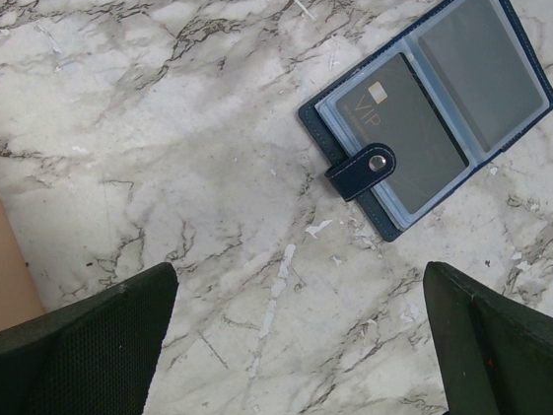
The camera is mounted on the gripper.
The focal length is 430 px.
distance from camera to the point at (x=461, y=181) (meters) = 0.271
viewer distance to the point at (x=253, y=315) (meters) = 0.270
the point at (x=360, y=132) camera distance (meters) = 0.251
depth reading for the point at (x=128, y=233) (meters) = 0.251
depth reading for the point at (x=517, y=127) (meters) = 0.268
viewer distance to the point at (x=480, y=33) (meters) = 0.255
